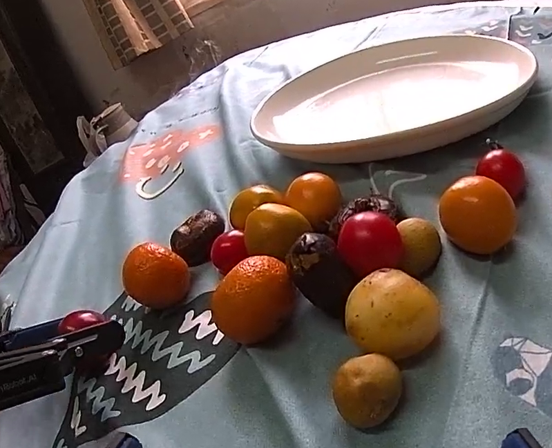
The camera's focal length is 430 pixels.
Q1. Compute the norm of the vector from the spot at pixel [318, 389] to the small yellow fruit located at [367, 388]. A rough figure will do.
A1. 35 millimeters

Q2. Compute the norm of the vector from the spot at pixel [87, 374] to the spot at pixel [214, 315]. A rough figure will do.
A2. 125 millimeters

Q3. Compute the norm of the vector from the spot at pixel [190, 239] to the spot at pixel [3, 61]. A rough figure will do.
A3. 1753 millimeters

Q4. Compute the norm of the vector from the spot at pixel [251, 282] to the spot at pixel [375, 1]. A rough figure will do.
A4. 1158 millimeters

